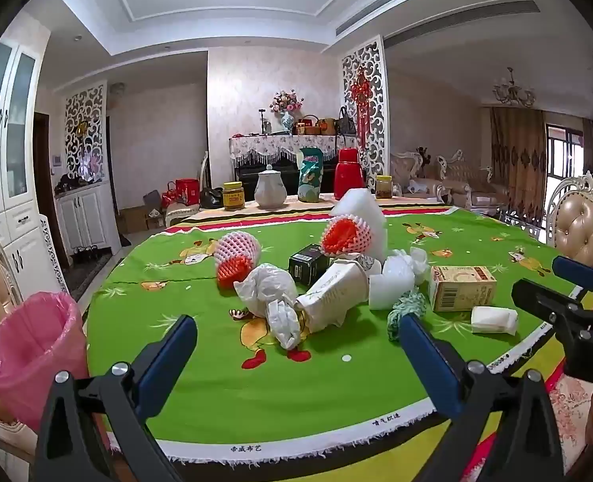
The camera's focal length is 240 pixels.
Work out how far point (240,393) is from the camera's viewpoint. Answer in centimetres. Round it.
About 19cm.

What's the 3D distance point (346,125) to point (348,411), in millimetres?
About 3113mm.

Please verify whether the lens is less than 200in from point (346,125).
Yes.

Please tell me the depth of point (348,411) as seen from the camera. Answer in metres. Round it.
About 0.17m.

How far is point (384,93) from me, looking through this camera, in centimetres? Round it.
About 220cm.

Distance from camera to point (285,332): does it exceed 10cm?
Yes.

